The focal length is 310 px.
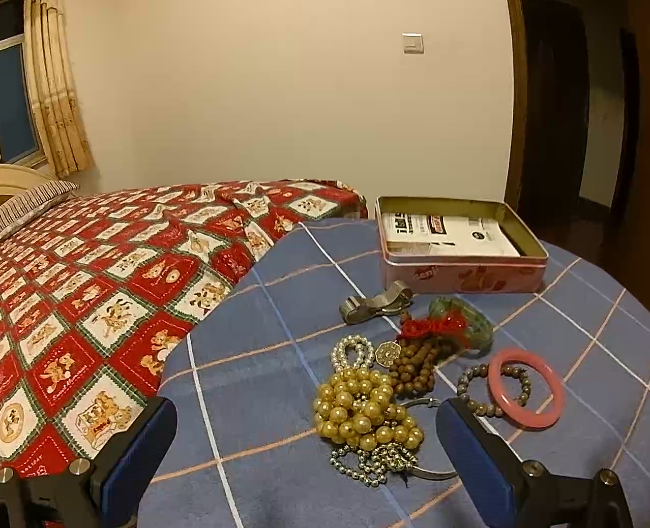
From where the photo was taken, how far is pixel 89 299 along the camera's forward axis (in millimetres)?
341

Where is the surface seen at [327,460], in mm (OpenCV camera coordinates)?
(3, 126, 174)

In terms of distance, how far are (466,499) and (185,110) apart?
2112mm

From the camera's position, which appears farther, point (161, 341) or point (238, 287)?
point (238, 287)

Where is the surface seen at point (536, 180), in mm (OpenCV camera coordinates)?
(1931, -841, 2330)

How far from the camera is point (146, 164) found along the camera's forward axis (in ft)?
6.563

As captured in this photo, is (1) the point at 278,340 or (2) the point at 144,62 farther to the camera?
(2) the point at 144,62

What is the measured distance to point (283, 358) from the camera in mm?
254

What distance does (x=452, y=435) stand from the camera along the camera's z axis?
0.085m

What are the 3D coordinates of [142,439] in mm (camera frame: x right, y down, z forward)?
(-51, 48, 66)

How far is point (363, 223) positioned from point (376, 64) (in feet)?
3.749

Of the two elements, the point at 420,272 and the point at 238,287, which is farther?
the point at 238,287

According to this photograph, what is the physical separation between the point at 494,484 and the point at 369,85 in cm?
150.3

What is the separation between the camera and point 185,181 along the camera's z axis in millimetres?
1941

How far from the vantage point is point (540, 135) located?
6.911 ft

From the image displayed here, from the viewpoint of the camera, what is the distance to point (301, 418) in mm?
203

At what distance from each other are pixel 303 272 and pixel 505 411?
10.02 inches

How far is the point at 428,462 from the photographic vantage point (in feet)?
0.548

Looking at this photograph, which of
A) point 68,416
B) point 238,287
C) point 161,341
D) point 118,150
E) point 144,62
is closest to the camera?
point 68,416

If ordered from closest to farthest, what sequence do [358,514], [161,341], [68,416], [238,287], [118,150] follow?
1. [358,514]
2. [68,416]
3. [161,341]
4. [238,287]
5. [118,150]

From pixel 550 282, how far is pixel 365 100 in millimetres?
1261

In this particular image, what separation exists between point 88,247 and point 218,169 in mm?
1361

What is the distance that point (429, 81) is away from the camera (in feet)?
3.787
